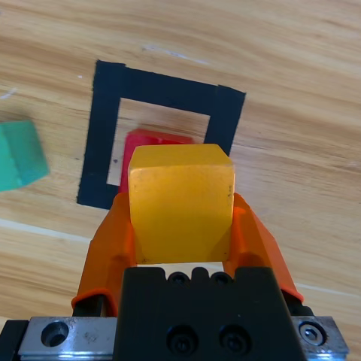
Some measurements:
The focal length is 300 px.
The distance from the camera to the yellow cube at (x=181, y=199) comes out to 10.9 centimeters.
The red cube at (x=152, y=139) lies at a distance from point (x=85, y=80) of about 6.0 centimeters.
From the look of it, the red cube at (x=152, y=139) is 20.5 centimeters from the camera.
